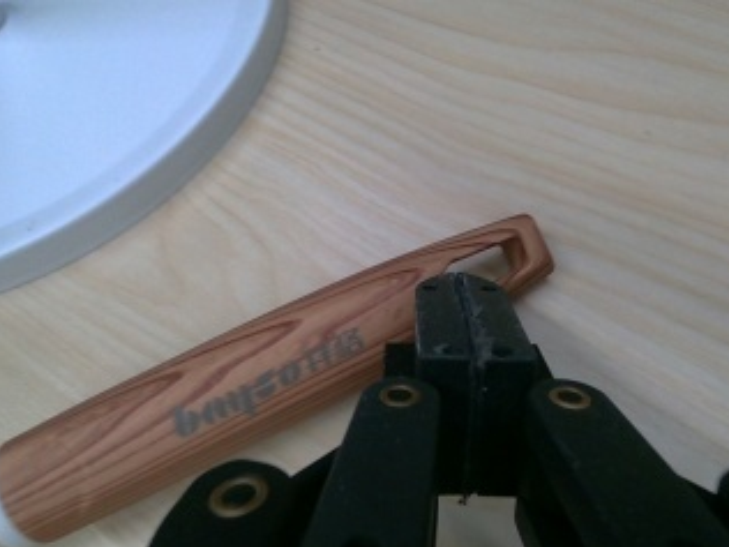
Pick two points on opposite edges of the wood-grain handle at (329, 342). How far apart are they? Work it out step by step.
Actual size ≈ 12.6 cm
Opposite edges: (1, 507), (540, 238)
Size in pixels = √((540 − 1)² + (507 − 238)²) = 602 px
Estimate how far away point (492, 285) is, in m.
0.09
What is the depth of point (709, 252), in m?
0.12
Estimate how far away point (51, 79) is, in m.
0.16
